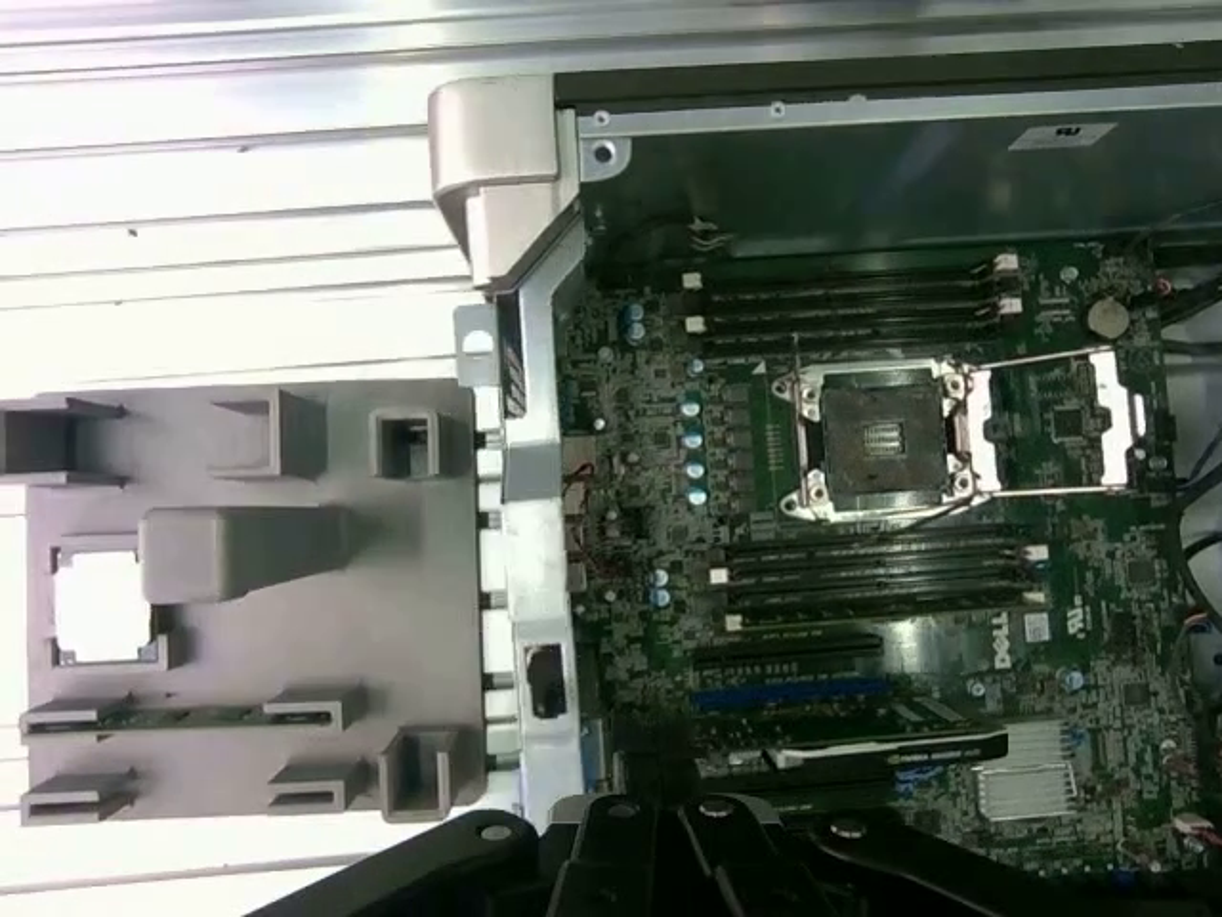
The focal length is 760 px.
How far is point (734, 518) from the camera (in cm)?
35.9
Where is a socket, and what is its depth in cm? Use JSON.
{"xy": [869, 438], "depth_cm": 35.8}
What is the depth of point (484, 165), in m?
0.211
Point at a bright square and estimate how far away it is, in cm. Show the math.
Location: (96, 602)
Edge pixels: (102, 551), (102, 661)
Size in pixels = 661 - 551 = 110 px
True size ≈ 5.2 cm
Depth = focal length × true size / size in pixels = 760 × 5.2 / 110 = 35.9 cm
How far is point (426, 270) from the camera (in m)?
0.379
